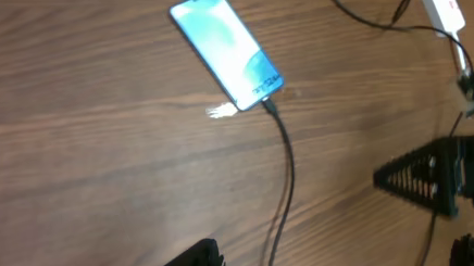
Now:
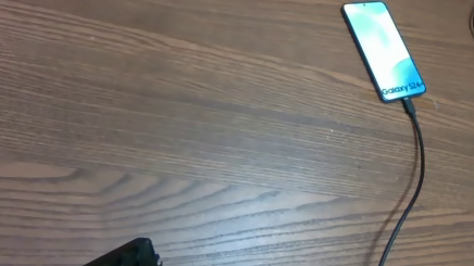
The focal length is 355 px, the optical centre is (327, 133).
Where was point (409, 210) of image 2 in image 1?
[287, 212]
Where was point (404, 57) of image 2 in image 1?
[254, 50]
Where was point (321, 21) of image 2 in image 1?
[148, 38]
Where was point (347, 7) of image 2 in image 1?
[175, 10]
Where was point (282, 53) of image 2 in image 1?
[112, 97]
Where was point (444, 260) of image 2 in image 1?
[329, 241]
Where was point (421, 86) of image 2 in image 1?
[278, 79]
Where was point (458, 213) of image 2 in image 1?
[336, 194]
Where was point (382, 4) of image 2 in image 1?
out of view
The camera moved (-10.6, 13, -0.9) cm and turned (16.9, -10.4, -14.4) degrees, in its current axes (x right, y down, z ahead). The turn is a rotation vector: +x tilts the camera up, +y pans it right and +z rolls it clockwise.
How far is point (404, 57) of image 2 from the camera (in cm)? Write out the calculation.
Same point in image 1: (254, 50)
Lens distortion: small
Corrected for the turn = (254, 50) rotated by (-16.9, 10.4, 14.4) degrees = (329, 149)
Parallax in y = 149 − 57 = 92 px
Pixels from centre = 149 − 133 = 16 px
Depth = (focal length × move down − pixels from centre × move ahead) ÷ parallax = (355 × 13 − 16 × (-0.9)) ÷ 92 = (4615 − (-14.4)) ÷ 92 = 4629.4 ÷ 92 = 50.3 cm
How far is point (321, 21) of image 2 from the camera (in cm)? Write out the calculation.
Same point in image 1: (148, 38)
Lens distortion: small
Corrected for the turn = (148, 38) rotated by (-16.9, 10.4, 14.4) degrees = (242, 117)
Parallax in y = 117 − 21 = 96 px
Pixels from centre = 117 − 133 = -16 px
Depth = (focal length × move down − pixels from centre × move ahead) ÷ parallax = (355 × 13 − (-16) × (-0.9)) ÷ 96 = (4615 − 14.4) ÷ 96 = 4600.6 ÷ 96 = 47.9 cm
